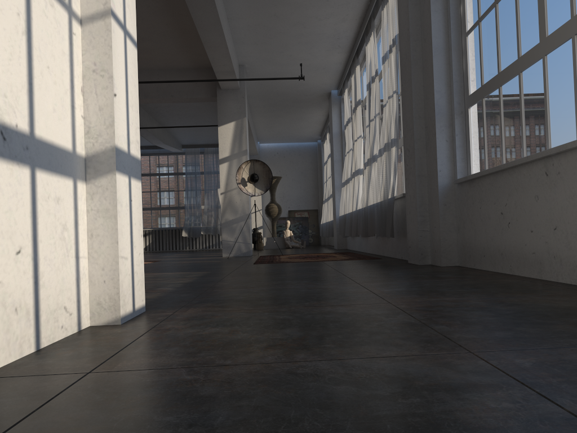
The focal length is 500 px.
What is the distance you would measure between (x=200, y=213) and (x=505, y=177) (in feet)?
51.8

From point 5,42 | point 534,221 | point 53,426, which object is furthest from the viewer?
point 534,221

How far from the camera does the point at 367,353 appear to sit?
1504 mm

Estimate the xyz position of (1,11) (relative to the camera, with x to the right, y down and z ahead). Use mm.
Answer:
(-983, -687, 1589)

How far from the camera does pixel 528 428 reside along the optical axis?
0.90m

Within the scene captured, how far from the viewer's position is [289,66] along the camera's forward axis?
34.7ft

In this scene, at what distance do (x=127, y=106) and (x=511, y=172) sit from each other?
9.25 feet

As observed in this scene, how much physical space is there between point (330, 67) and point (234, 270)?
6.51 m

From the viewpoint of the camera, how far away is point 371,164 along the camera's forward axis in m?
8.01

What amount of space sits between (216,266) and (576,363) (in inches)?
228

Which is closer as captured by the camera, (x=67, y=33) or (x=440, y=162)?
(x=67, y=33)

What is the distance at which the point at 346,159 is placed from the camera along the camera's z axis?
1144 cm

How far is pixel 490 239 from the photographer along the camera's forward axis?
168 inches

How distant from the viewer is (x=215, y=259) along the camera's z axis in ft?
29.7

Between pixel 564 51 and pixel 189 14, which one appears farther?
pixel 189 14

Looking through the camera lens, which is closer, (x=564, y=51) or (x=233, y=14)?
(x=564, y=51)

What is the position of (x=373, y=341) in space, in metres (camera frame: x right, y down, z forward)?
(0.21, 0.38, 1.67)

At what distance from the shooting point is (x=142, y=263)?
2.61 metres

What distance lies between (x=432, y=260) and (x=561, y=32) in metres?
2.68

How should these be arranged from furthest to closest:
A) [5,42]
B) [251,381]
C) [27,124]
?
[27,124] > [5,42] > [251,381]

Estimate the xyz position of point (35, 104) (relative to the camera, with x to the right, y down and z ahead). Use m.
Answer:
(-0.98, -0.44, 1.79)

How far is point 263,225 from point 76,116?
17.1 m

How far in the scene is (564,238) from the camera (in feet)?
10.3
